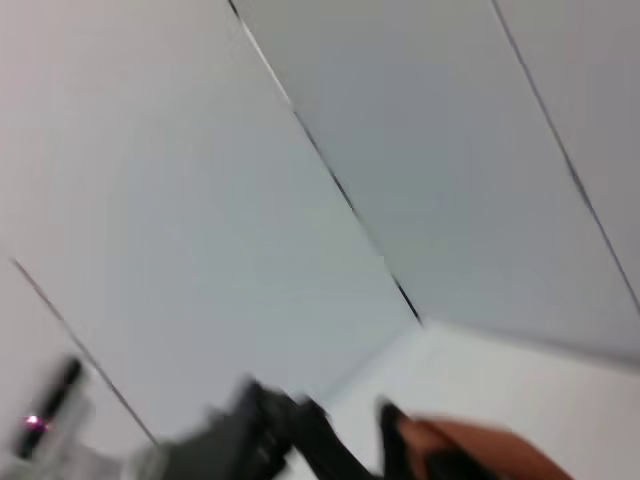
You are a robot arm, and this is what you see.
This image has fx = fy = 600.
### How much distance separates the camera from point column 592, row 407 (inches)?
Roughly 22.3 inches

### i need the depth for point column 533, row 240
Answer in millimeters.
Roughly 586 millimeters

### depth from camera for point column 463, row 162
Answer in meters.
Roughly 0.593 meters

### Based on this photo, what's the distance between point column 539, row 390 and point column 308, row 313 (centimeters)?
Roughly 34.7 centimeters

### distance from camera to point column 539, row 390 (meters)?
Roughly 0.624 meters

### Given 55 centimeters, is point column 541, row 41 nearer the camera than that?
Yes

